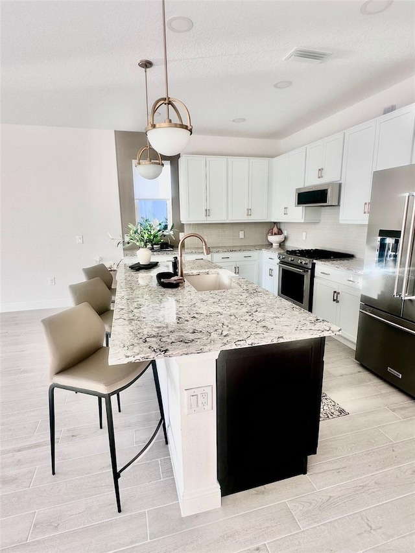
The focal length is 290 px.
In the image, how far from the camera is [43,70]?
2695mm

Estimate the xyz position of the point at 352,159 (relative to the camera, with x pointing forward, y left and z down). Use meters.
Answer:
(3.32, -1.64, -1.33)

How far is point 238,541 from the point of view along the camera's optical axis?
1.35 metres

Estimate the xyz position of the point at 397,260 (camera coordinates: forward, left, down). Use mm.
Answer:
(2350, -1521, -130)

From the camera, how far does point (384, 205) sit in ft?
8.20

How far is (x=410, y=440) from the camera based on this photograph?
1970mm

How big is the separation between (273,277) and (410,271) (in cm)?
249

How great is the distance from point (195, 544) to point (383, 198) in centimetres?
271

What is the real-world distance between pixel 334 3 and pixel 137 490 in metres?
3.21

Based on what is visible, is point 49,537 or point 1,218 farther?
point 1,218

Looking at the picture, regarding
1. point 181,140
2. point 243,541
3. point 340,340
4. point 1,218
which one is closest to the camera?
point 243,541

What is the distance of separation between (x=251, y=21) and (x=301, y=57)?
26.0 inches

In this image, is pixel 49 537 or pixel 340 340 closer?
pixel 49 537

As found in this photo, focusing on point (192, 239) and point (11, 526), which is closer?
point (11, 526)

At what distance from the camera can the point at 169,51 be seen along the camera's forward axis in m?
2.42

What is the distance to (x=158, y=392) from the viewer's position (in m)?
2.07

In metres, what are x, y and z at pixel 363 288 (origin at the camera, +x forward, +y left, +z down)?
(2.79, -1.48, 0.12)

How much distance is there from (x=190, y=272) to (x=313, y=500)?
1903 millimetres

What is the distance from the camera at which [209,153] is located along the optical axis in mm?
5109

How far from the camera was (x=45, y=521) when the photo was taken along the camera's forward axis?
1464 millimetres

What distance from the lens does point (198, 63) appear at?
2.63 metres

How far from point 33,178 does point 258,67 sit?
3.66m

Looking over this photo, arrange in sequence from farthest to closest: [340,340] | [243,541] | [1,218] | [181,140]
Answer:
1. [1,218]
2. [340,340]
3. [181,140]
4. [243,541]
